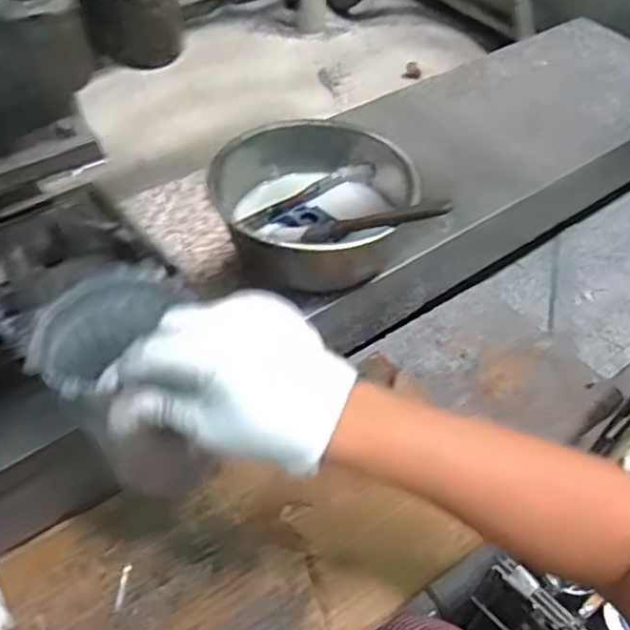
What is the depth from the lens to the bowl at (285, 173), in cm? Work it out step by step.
Edges: (209, 196), (422, 196)
True size across the line of sight ~ 20.3 cm
Apparent size = 422 - 209 = 213 px
Focal length ~ 660 px
Distance = focal length * true size / apparent size = 660 * 20.3 / 213 = 62.9 cm
